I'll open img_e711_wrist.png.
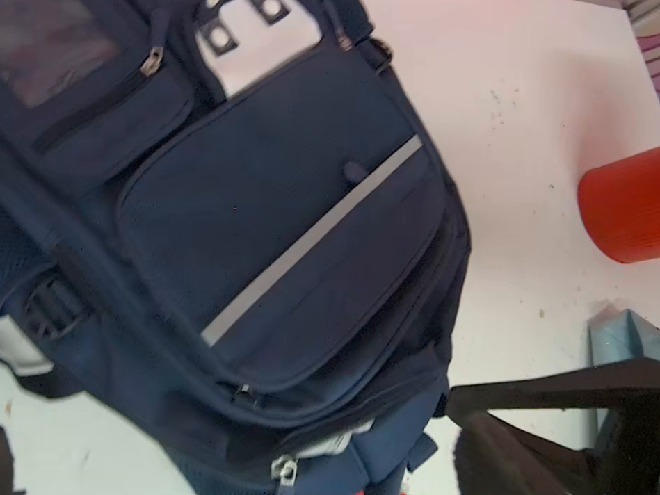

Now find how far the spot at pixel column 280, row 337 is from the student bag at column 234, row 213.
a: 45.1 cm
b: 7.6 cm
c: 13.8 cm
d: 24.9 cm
b
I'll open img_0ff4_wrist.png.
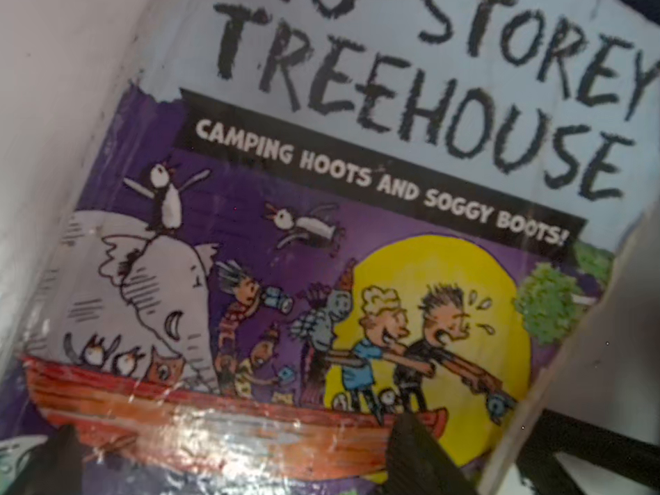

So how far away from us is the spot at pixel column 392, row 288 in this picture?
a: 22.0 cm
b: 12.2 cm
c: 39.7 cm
b
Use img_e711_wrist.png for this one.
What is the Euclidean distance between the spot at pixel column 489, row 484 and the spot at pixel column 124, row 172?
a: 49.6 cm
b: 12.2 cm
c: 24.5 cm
c
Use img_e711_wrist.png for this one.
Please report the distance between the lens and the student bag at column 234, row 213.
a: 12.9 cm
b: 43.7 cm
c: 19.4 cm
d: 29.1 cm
d
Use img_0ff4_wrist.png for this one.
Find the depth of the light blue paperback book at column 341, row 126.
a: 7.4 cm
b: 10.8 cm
b
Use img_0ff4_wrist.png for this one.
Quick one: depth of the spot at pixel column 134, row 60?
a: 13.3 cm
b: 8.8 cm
b
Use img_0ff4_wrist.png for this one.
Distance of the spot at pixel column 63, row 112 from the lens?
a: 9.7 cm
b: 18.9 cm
a
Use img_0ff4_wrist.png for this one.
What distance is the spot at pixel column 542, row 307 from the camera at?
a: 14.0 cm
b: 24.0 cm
a
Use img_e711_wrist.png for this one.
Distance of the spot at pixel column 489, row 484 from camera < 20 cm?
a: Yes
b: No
a
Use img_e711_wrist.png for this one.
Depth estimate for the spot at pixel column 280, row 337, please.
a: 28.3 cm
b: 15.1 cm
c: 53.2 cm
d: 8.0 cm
a
